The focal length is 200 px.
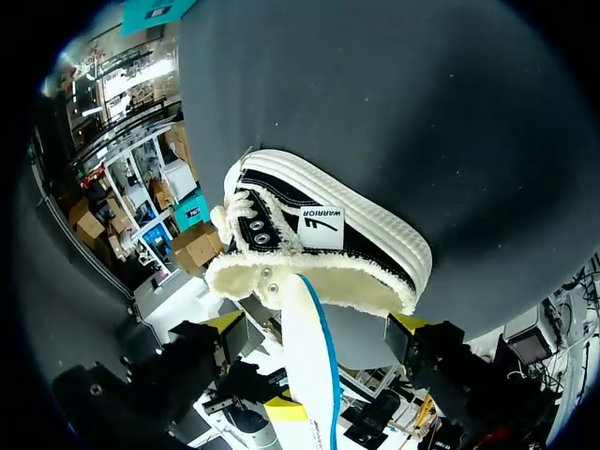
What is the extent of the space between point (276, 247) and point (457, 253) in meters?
0.138

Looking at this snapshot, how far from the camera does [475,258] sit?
11.3cm

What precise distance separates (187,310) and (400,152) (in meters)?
3.475

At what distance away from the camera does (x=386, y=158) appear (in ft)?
0.420

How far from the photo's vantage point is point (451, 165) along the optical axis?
0.096 meters

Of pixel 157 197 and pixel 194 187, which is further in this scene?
pixel 157 197

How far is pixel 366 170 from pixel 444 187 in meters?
0.064

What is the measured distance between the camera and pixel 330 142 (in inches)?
6.05

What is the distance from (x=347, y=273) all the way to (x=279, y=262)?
0.069 meters

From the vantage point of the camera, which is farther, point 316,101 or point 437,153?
point 316,101

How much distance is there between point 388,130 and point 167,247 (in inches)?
118.02

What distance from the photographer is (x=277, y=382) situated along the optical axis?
0.209 m

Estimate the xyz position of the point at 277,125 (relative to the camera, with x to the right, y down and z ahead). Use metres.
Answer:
(-0.037, -0.119, 0.180)

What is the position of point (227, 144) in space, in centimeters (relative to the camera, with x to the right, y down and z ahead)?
(-14.0, -15.3, 27.5)

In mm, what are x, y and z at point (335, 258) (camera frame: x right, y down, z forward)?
(15, 13, 131)

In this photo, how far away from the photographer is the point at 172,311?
8.048 ft

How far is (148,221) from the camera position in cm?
180.9

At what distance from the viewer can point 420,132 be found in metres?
0.099

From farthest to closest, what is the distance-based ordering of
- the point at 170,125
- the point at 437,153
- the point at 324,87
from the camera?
the point at 170,125
the point at 324,87
the point at 437,153

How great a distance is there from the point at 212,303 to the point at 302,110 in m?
3.225

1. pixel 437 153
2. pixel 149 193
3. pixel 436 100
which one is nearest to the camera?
pixel 436 100

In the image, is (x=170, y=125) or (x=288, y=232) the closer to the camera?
(x=288, y=232)

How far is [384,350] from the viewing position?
30.0 cm
